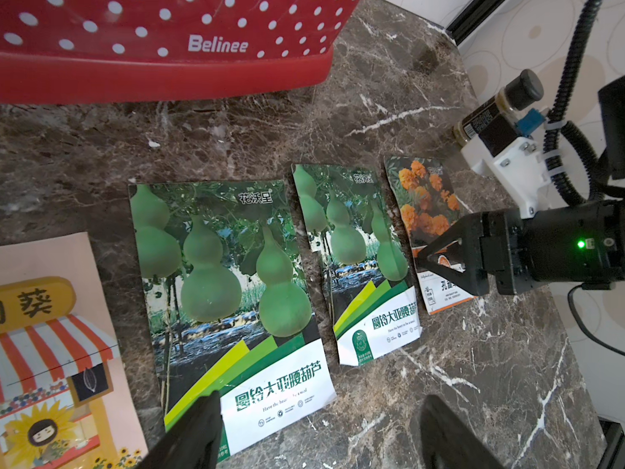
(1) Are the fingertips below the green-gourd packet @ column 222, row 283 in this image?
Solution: yes
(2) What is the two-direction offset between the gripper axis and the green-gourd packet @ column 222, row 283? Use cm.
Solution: left: 6.7 centimetres, down: 2.3 centimetres
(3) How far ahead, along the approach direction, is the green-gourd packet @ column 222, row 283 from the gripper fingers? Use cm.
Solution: around 11.0 centimetres
